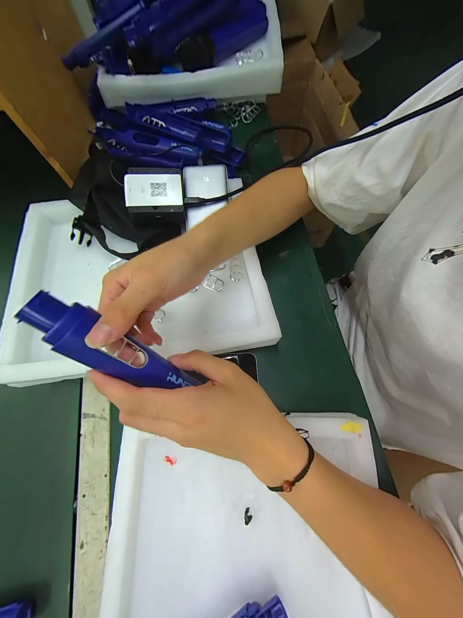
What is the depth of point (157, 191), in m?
0.32
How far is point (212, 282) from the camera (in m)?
0.34
